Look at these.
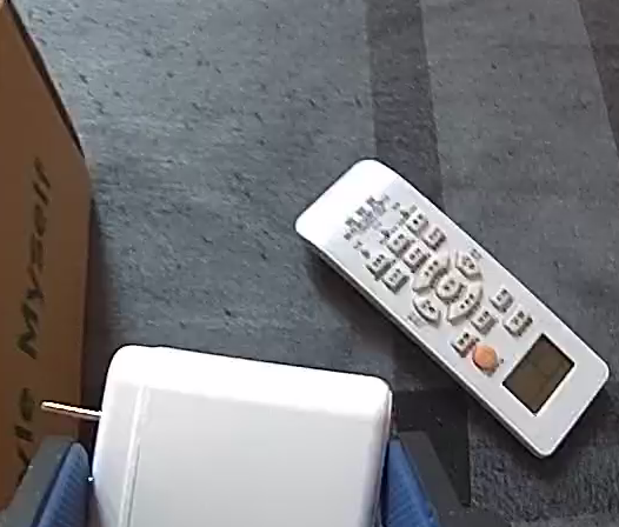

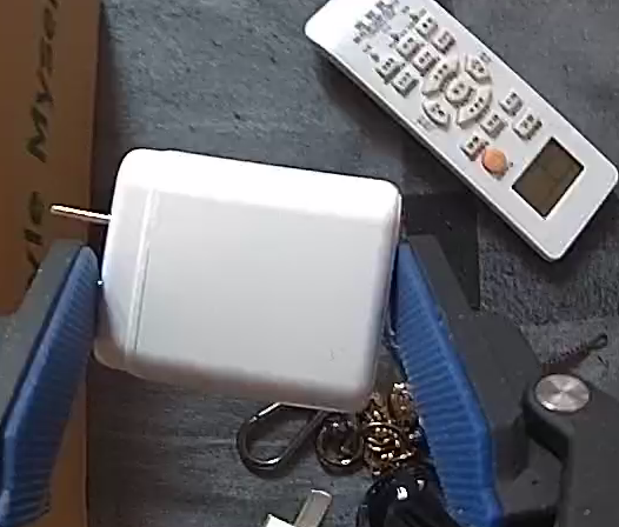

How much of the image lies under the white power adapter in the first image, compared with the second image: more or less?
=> less
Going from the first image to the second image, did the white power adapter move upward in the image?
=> yes
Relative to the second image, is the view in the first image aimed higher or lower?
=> higher
